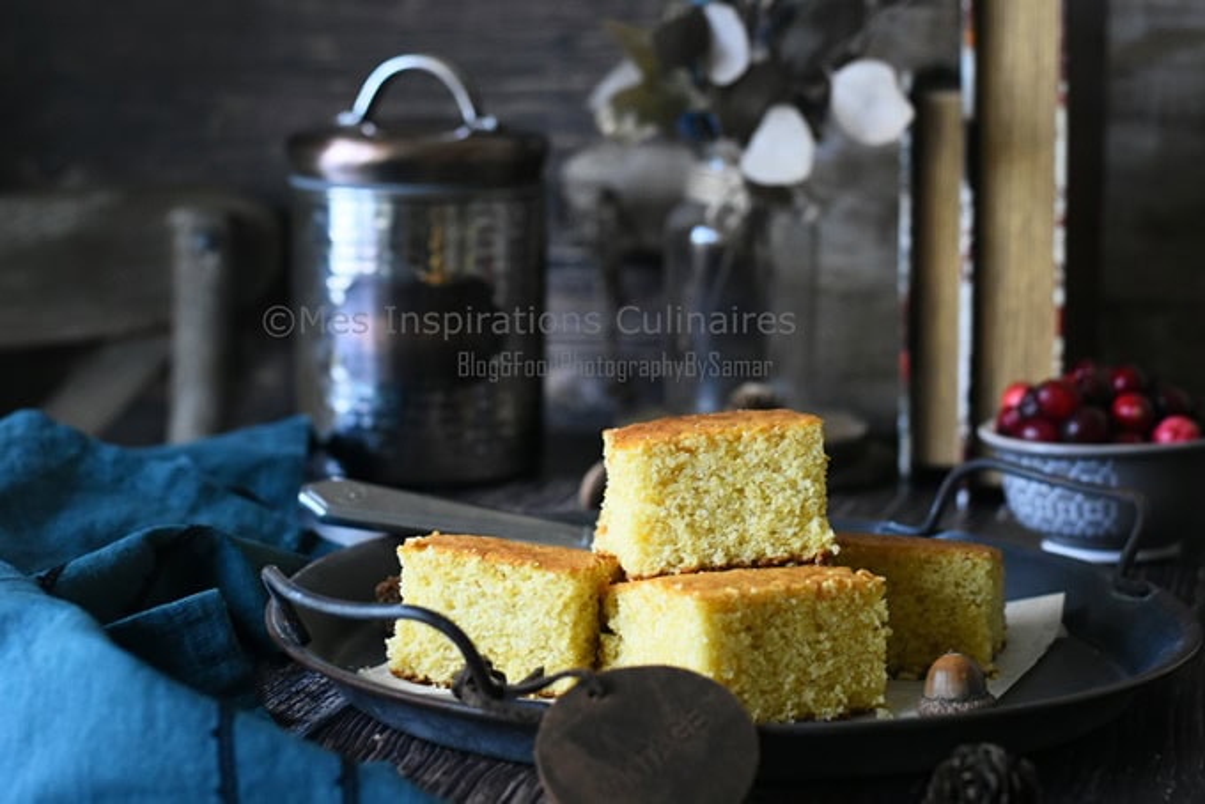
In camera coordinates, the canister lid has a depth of 921 mm.
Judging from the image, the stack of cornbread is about 165 mm long.
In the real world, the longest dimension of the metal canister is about 167 mm.
